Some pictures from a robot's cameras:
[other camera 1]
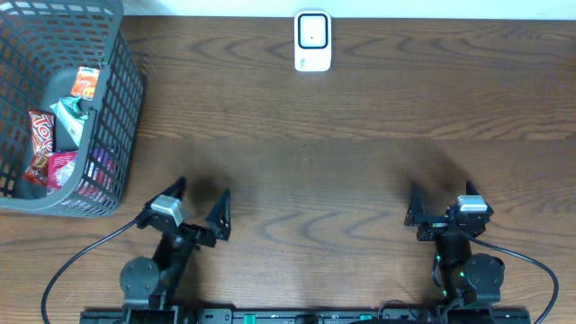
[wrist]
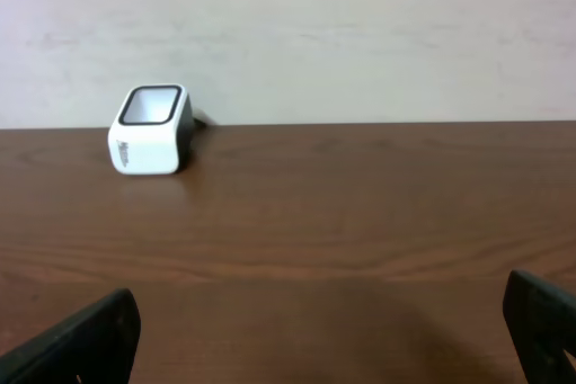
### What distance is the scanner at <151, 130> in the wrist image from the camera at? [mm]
451

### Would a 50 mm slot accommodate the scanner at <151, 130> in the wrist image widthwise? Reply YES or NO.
NO

